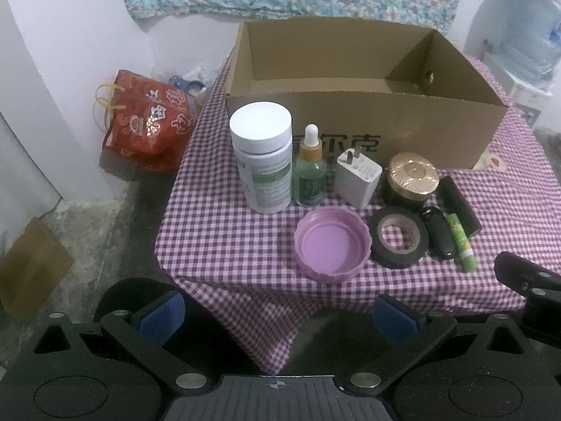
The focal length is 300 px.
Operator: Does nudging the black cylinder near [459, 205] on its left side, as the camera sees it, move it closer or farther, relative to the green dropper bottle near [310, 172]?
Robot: farther
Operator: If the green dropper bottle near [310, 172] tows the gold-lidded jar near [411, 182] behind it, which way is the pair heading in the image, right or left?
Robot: left
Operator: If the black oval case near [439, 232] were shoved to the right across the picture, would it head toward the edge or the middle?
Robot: the edge
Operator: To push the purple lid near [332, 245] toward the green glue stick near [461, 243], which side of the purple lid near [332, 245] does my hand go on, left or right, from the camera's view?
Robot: left
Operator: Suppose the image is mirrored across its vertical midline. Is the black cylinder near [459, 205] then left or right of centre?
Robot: left
